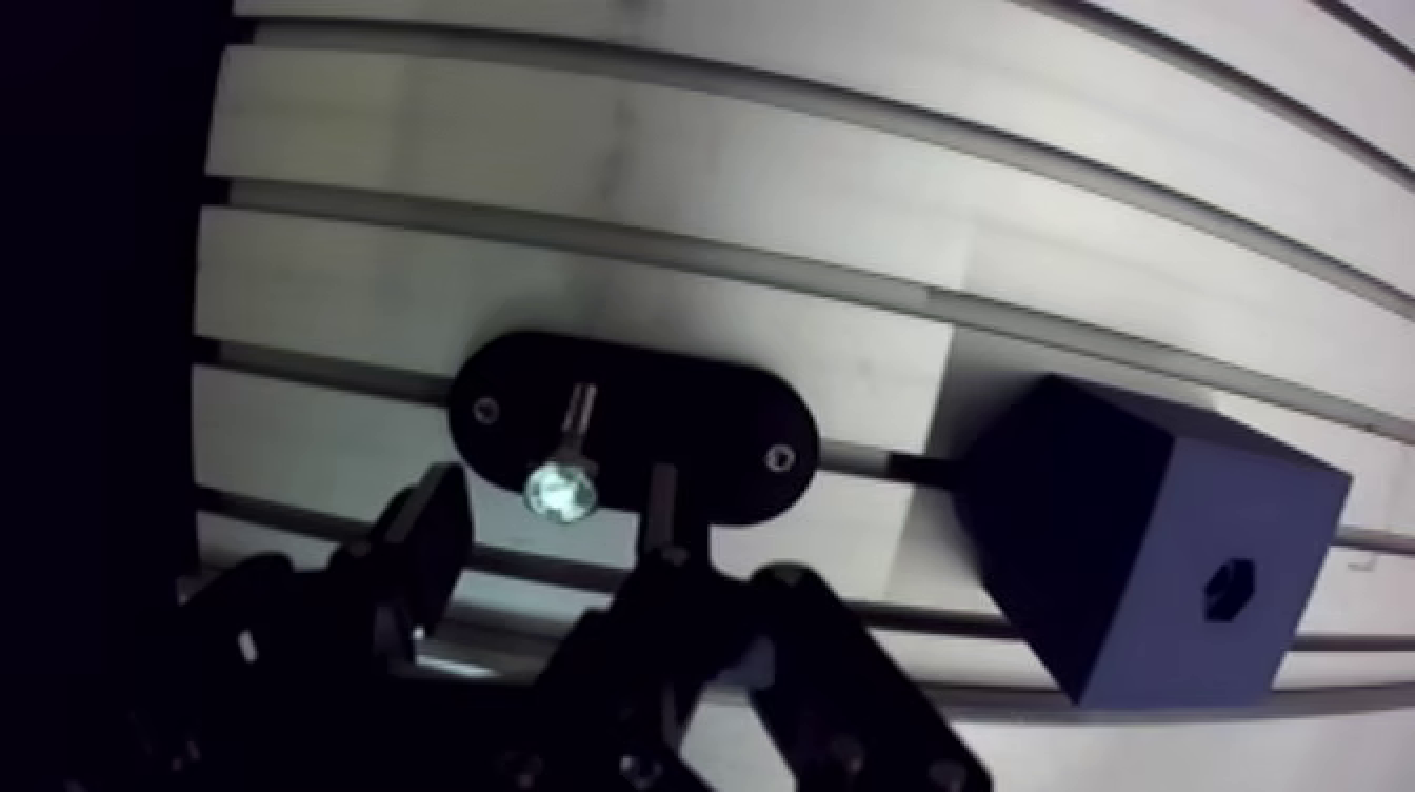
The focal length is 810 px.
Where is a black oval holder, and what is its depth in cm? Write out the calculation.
Location: (695, 413)
Edges: (448, 398), (818, 460)
Apparent size = sqrt((818 - 448)**2 + (460 - 398)**2) = 375 px
Actual size ~ 10.4 cm
Depth = focal length * actual size / apparent size = 810 * 10.4 / 375 = 22.5 cm
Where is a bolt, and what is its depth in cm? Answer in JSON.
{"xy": [778, 456], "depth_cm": 22.3}
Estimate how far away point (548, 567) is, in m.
0.24
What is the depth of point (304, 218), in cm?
21.0
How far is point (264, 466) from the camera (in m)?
0.23
